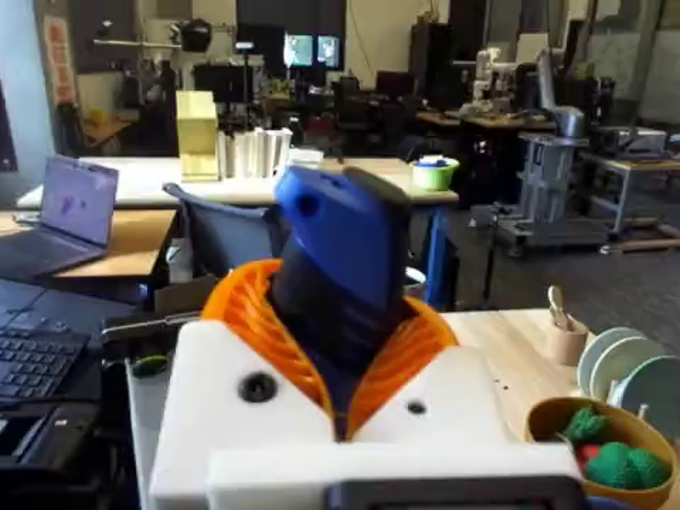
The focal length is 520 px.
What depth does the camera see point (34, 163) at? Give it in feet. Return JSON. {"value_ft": 8.4}
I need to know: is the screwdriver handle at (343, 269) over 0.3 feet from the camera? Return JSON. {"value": true}
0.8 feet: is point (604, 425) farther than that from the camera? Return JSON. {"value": true}
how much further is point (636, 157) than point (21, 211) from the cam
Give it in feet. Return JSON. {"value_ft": 7.5}
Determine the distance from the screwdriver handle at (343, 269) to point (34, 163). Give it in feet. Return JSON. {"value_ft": 9.4}
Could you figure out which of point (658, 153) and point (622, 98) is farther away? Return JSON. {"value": "point (622, 98)"}
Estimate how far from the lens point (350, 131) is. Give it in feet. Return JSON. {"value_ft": 15.4}
